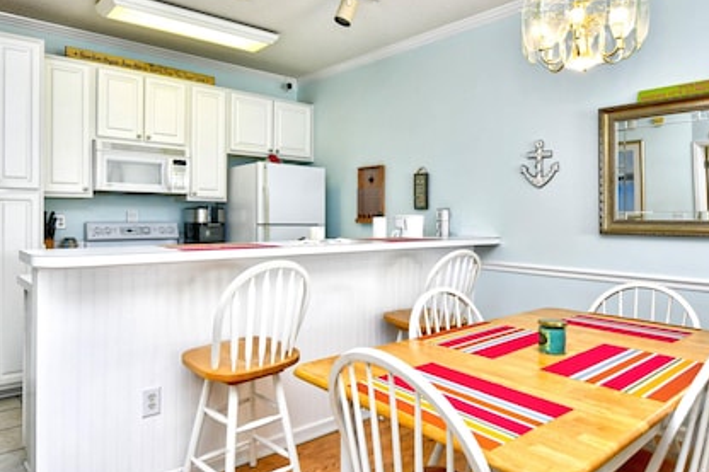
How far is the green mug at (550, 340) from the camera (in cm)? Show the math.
Edge pixels: (552, 319), (552, 355)
True span ≈ 11.6 cm
Apparent span = 355 − 319 = 36 px
Focal length ≈ 510 px
Distance = focal length × true span / apparent span = 510 × 11.6 / 36 = 164.3 cm
